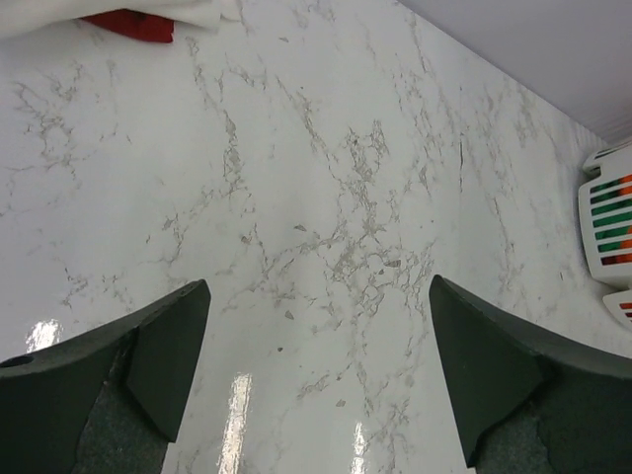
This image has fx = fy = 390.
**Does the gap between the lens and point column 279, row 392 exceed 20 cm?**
yes

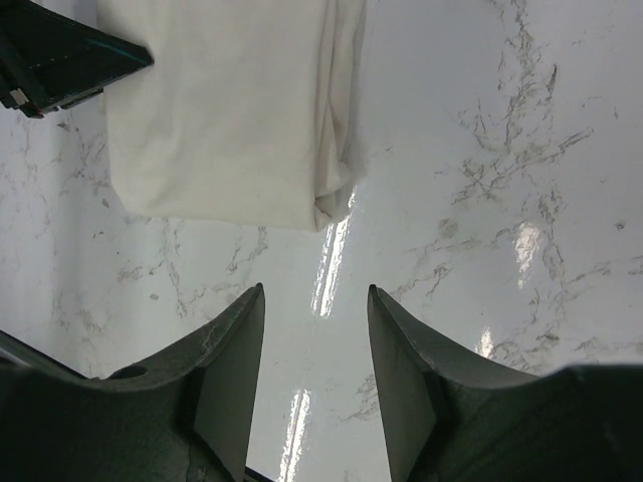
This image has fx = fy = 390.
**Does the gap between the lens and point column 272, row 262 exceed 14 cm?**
yes

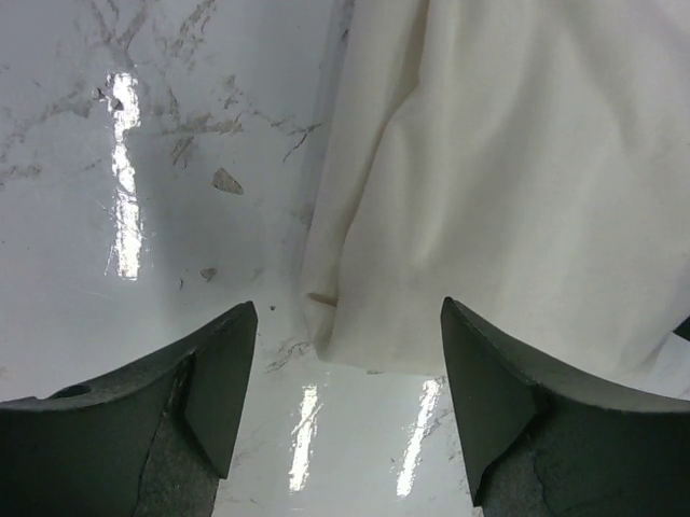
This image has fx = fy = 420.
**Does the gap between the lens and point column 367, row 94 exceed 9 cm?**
yes

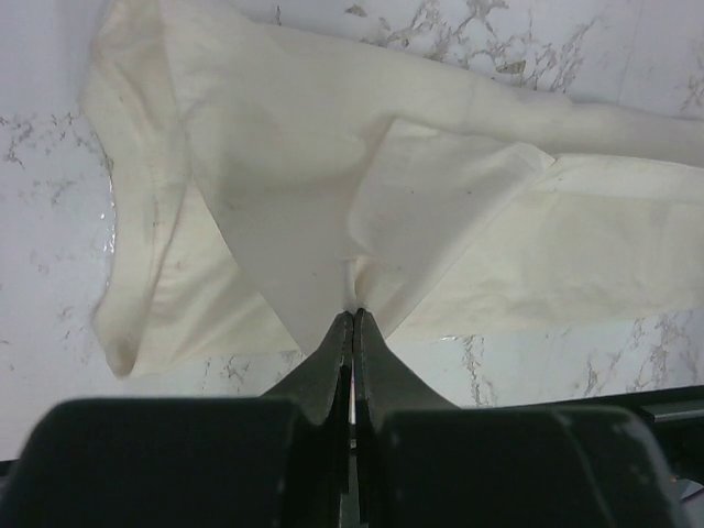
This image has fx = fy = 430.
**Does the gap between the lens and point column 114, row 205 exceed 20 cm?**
yes

